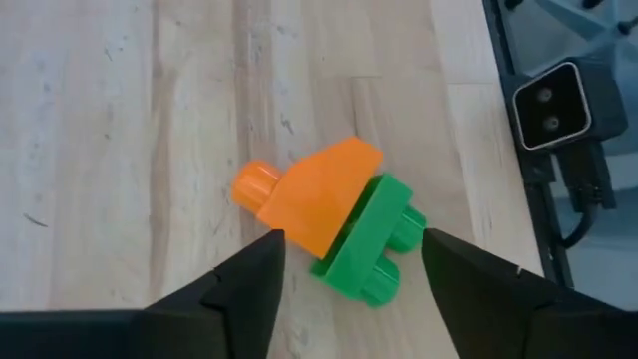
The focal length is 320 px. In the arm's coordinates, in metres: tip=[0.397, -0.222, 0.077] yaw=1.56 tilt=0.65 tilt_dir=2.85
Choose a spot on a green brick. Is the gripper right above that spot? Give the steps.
Green brick: at (371, 239)
Going straight down, the gripper lands at: (324, 248)
Offset right in the picture ≈ 0.024 m
Offset up in the picture ≈ 0.004 m
Picture right, in the arm's axes = (cos(yaw), sin(yaw)) = (cos(1.56), sin(1.56)) = (0.011, 1.000)
Picture up, in the arm's axes = (-sin(yaw), cos(yaw)) = (-1.000, 0.011)
Move = offset right × picture right + offset up × picture up = 0.024 × (0.011, 1.000) + 0.004 × (-1.000, 0.011) = (-0.004, 0.024) m
New position = tip + move = (0.397, -0.222) + (-0.004, 0.024) = (0.393, -0.198) m
Length of the move = √((-0.004)² + 0.024²) = 0.024 m
Lined up (within 0.02 m)? 0.024 ≥ 0.02, so no
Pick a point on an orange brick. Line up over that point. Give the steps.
Orange brick: at (311, 195)
Going straight down, the gripper lands at: (324, 248)
Offset right in the picture ≈ -0.006 m
Offset up in the picture ≈ 0.025 m
Picture right, in the arm's axes = (cos(yaw), sin(yaw)) = (cos(1.56), sin(1.56)) = (0.011, 1.000)
Picture up, in the arm's axes = (-sin(yaw), cos(yaw)) = (-1.000, 0.011)
Move = offset right × picture right + offset up × picture up = -0.006 × (0.011, 1.000) + 0.025 × (-1.000, 0.011) = (-0.025, -0.006) m
New position = tip + move = (0.397, -0.222) + (-0.025, -0.006) = (0.372, -0.228) m
Length of the move = √((-0.025)² + (-0.006)²) = 0.026 m
Lined up before moving (within 0.02 m)? 0.026 ≥ 0.02, so no
